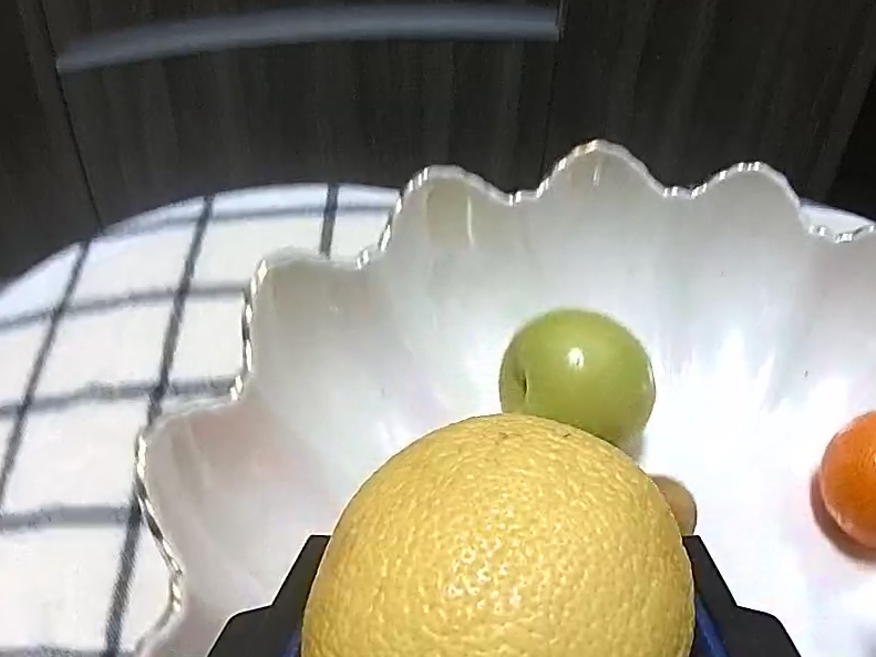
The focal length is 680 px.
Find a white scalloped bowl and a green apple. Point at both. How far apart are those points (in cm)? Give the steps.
White scalloped bowl: at (777, 329), depth ≈ 24.8 cm
Green apple: at (575, 365), depth ≈ 19.3 cm
Difference across the image ≈ 8.7 cm
Depth difference = 24.8 - 19.3 = 5.5 cm
Total distance = √(difference across the image² + depth difference²) = √(8.7² + 5.5²) = 10.3 cm
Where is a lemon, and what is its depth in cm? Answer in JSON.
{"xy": [501, 604], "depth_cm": 7.4}
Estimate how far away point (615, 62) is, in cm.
72.6
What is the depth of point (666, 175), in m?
0.855
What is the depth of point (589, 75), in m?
0.736
